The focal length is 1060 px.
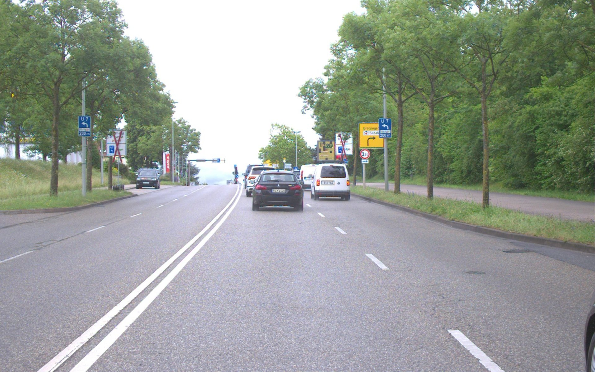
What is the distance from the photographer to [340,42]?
40.0 metres

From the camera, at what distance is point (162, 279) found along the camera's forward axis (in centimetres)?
1462

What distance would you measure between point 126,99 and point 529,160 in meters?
23.3

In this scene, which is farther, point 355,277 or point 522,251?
point 522,251

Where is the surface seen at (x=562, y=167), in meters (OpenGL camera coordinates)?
(11.79, 0.66, -46.88)

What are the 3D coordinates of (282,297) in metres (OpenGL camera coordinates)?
(-0.15, -1.36, -12.70)

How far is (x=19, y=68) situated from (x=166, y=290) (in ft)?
119

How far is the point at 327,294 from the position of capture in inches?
513

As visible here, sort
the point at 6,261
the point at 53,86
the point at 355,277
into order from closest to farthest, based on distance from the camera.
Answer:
the point at 355,277
the point at 6,261
the point at 53,86

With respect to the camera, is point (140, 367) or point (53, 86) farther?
point (53, 86)

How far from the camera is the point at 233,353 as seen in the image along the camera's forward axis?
8.86 metres

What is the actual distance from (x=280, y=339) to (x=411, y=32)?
75.3 feet

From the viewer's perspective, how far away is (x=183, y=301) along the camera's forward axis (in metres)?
12.1

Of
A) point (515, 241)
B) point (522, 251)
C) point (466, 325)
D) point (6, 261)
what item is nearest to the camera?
point (466, 325)

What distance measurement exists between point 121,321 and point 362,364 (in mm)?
3147

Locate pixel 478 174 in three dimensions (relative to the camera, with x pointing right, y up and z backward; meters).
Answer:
(11.91, 0.50, -69.01)

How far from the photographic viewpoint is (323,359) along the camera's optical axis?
28.4 ft

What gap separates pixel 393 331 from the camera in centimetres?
1023

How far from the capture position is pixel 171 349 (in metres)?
8.96

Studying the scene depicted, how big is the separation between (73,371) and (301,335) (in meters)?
2.62

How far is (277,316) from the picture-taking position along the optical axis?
11016 millimetres

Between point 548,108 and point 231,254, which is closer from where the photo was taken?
point 231,254

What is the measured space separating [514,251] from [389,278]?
20.9ft
